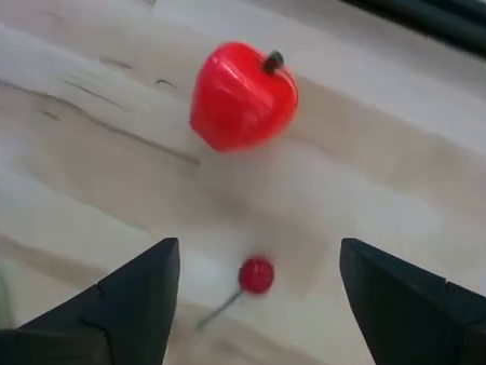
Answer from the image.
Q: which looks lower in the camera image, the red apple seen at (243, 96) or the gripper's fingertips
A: The gripper's fingertips.
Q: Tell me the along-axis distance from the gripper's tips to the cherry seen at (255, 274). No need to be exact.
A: 3 inches.
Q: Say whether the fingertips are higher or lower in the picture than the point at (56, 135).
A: Lower.
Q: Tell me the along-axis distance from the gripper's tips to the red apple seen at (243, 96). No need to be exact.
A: 3 inches.
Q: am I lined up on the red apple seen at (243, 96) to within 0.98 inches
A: No.
